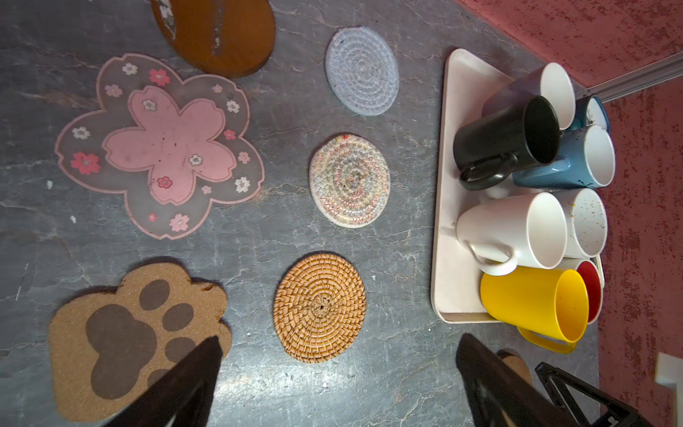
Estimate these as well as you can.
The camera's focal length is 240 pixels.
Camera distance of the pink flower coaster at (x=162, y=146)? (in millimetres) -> 217 millimetres
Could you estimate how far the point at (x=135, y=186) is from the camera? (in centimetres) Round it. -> 21 centimetres
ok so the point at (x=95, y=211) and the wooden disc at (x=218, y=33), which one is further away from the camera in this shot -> the wooden disc at (x=218, y=33)
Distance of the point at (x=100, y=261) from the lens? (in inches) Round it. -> 8 inches
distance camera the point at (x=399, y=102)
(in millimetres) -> 333 millimetres
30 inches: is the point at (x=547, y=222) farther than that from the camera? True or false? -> false
